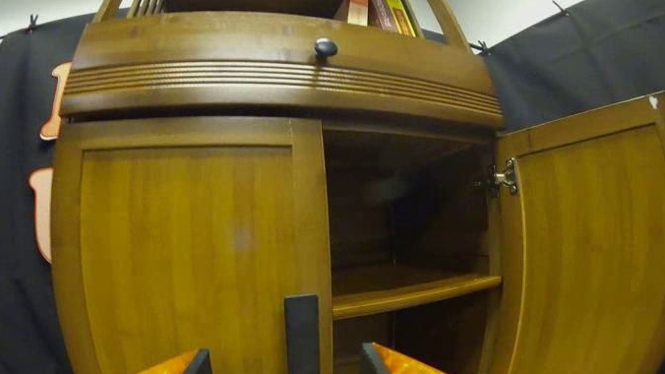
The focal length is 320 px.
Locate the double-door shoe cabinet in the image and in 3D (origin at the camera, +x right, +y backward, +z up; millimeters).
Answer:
[284, 77], at (-48, -318, 135)

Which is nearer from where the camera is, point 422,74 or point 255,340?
point 255,340

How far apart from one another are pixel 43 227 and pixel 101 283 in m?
0.657

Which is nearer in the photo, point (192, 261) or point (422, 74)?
point (192, 261)

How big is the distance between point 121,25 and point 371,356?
43.5 centimetres

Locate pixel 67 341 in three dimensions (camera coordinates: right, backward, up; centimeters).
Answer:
(-24.8, -18.4, -16.7)

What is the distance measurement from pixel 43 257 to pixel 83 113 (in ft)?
2.217

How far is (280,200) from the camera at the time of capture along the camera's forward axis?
30.0cm

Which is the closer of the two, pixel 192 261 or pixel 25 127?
pixel 192 261

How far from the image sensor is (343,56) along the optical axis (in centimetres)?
35.0

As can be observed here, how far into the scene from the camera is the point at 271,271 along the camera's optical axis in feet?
0.929

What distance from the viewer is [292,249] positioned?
0.295m

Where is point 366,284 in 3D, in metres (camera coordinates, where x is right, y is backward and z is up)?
(0.058, -0.481, -0.176)

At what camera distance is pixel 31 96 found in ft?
1.982

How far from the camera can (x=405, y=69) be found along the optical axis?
379mm

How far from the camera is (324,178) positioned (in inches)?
12.66

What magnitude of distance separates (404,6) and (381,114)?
0.517 metres

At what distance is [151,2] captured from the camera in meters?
0.490
